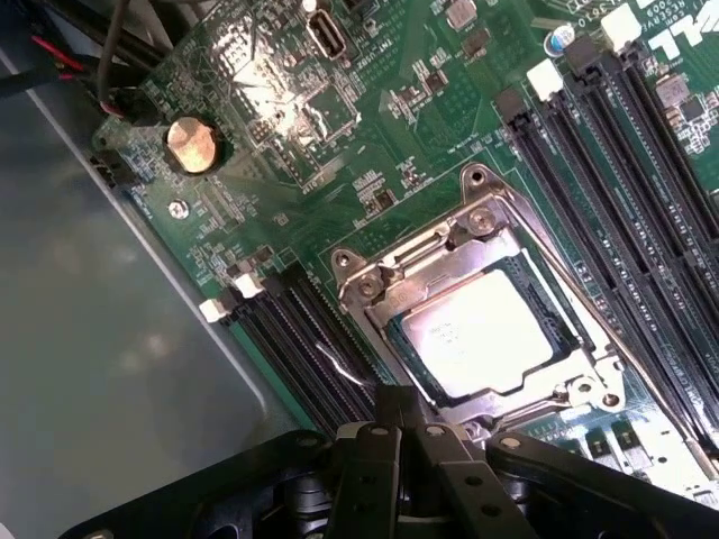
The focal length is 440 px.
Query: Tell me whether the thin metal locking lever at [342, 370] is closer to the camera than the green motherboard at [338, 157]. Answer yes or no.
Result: No.
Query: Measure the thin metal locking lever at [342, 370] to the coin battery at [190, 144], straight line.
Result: Close to 103 mm.
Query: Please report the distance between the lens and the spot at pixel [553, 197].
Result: Maybe 139 mm.
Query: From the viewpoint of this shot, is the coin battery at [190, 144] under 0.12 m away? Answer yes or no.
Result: No.
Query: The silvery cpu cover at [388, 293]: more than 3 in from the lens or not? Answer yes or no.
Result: Yes.
